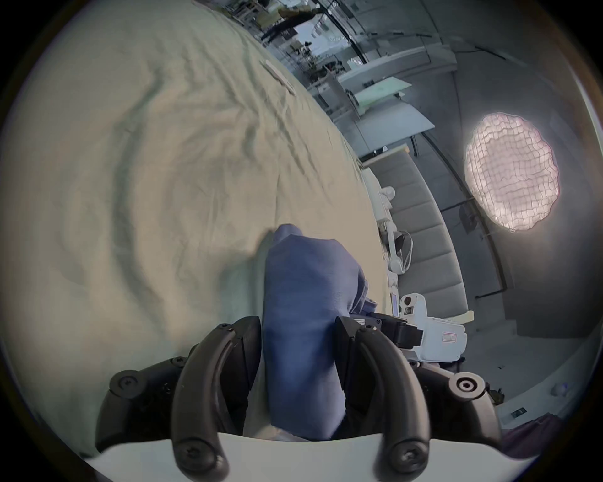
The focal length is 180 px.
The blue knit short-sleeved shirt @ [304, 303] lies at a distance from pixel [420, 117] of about 3.562 m.
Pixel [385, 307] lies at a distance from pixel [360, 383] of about 0.485 m.
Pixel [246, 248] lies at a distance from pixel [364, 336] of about 0.104 m.
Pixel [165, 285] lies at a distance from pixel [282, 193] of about 0.158 m.
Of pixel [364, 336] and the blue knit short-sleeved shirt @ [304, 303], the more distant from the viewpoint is the blue knit short-sleeved shirt @ [304, 303].
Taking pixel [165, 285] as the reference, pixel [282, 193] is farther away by 0.126 m.
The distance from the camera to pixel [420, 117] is 2.103 m.
